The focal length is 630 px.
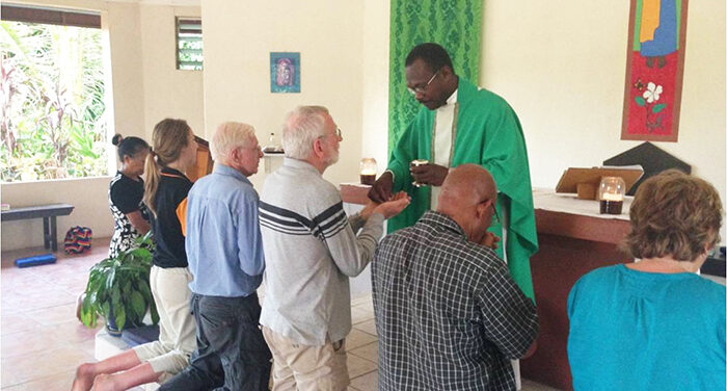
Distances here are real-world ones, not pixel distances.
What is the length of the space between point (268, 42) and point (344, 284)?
5.00 meters

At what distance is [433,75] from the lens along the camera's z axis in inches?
90.7

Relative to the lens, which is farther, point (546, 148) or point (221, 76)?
point (221, 76)

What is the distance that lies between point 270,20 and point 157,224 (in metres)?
4.27

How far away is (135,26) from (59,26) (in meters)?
0.86

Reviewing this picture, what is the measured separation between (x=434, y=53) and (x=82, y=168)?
687cm

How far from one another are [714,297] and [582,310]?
27 centimetres

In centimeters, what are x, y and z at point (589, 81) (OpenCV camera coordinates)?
(182, -91, 509)

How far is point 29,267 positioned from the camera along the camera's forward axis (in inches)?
246

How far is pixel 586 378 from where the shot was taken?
1.41 meters

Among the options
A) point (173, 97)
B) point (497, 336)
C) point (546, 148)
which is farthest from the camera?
point (173, 97)

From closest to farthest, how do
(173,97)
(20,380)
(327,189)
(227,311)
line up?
(327,189)
(227,311)
(20,380)
(173,97)

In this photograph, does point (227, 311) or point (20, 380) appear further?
point (20, 380)

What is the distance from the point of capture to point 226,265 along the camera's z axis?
7.84 feet

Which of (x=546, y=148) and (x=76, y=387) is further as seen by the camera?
(x=546, y=148)

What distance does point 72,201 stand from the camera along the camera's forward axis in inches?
298

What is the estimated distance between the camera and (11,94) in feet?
24.1

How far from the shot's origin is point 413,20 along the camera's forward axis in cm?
634

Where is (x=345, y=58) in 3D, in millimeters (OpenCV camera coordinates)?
(-197, -1481, 6863)

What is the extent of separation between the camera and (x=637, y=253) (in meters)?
1.33

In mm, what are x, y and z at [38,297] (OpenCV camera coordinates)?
(-2657, 837, 5180)

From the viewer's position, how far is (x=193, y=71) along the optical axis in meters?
8.15

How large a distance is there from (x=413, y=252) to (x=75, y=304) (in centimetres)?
424
